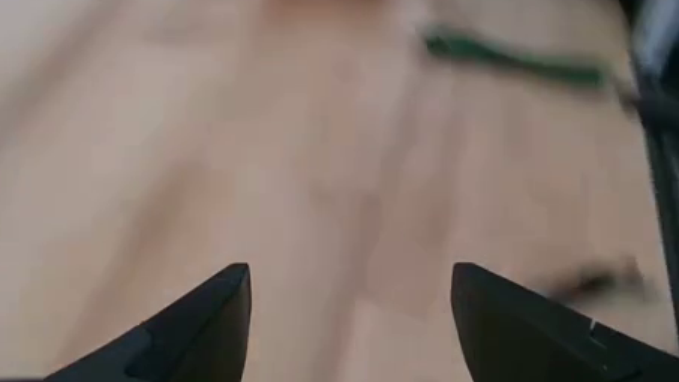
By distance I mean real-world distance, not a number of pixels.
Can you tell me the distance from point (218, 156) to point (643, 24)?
0.442 m

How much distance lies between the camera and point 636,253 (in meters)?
0.346

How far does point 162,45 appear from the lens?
394 mm

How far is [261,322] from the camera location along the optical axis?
0.886 feet

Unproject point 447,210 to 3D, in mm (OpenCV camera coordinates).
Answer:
(74, 14, 340)

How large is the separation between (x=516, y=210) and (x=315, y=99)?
0.560 ft

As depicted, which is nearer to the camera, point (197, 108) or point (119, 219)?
point (119, 219)

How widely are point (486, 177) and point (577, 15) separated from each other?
0.894 feet

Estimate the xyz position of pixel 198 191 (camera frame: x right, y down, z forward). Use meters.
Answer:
(-0.093, 0.000, 0.316)

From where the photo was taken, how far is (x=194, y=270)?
0.282 meters

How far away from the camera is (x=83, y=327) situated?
0.251 m

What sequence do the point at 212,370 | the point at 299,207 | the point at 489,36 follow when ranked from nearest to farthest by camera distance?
the point at 212,370, the point at 299,207, the point at 489,36

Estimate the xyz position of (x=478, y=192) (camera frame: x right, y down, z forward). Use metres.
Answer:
(0.099, 0.001, 0.355)

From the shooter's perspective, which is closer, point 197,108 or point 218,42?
point 197,108

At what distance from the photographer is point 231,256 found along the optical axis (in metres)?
0.291

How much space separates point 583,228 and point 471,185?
83 millimetres

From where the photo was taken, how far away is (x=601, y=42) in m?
0.498

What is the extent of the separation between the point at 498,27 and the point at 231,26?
0.841 ft

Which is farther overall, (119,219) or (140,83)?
(140,83)

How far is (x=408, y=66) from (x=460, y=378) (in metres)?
0.262

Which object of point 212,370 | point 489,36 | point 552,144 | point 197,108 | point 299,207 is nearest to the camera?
point 212,370

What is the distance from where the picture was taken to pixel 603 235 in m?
0.350

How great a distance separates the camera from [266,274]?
288 millimetres
